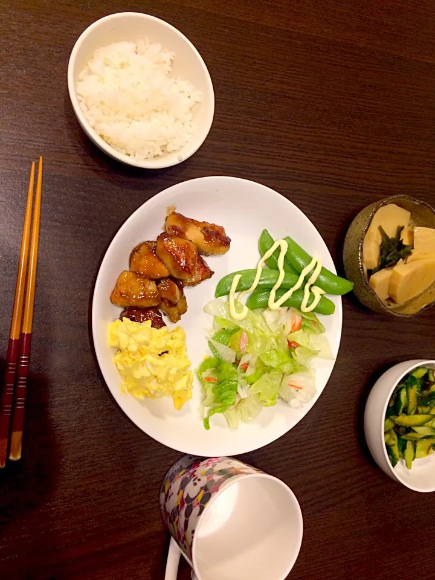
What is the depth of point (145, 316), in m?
0.431
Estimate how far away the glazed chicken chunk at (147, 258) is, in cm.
43.1
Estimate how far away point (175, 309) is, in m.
0.438
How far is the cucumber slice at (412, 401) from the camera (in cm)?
48.6
